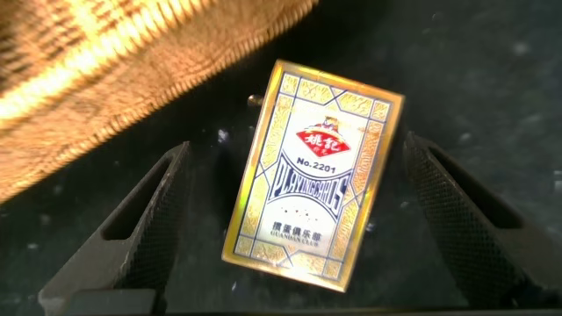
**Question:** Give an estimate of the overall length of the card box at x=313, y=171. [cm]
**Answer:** 9.2

